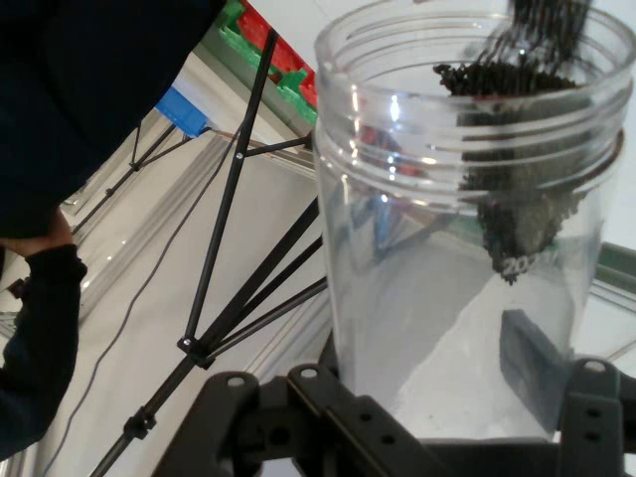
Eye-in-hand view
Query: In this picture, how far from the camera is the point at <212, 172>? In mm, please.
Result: About 2520 millimetres from the camera.
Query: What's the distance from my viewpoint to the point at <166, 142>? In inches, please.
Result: The depth is 119.7 inches.
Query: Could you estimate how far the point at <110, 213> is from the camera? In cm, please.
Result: 306.1 centimetres.
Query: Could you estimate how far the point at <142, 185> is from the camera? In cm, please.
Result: It's roughly 297.8 centimetres from the lens.
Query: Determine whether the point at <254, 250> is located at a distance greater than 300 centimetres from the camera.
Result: no
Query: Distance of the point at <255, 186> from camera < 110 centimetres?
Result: no
